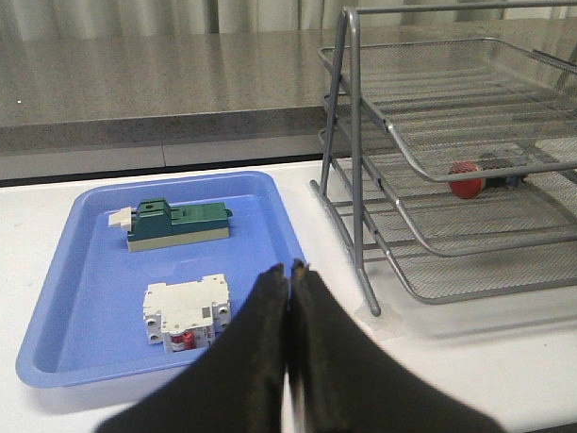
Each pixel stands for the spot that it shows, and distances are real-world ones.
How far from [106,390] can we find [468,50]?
0.611 m

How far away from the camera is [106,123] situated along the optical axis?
0.673 metres

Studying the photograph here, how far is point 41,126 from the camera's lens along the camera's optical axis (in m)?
0.661

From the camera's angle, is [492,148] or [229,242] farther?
[229,242]

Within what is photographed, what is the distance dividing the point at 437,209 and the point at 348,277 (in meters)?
0.173

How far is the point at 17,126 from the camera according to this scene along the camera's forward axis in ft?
2.152

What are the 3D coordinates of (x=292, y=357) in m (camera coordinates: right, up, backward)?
(0.001, -0.031, -0.103)

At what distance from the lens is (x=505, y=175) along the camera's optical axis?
0.370 metres

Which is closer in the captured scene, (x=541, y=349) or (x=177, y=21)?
(x=541, y=349)

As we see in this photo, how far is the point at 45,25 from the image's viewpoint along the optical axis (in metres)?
1.154

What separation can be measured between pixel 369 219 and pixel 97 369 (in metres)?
0.280

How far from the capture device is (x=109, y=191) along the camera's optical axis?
62.2cm

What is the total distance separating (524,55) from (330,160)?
0.278 m

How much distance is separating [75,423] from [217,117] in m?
0.453

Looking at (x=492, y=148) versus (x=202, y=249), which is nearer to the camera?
(x=492, y=148)

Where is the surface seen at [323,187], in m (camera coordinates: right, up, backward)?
(0.048, 0.040, -0.627)

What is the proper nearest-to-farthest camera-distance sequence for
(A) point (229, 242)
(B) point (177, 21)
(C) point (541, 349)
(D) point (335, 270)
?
1. (C) point (541, 349)
2. (D) point (335, 270)
3. (A) point (229, 242)
4. (B) point (177, 21)

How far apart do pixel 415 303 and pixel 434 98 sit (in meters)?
0.239

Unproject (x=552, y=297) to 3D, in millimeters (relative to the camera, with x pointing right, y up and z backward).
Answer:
(264, -81, -472)

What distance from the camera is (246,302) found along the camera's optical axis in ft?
0.332

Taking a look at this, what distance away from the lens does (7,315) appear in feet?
1.556

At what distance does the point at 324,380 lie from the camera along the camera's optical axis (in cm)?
6.8

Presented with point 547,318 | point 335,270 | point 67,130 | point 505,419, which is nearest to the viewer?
point 505,419
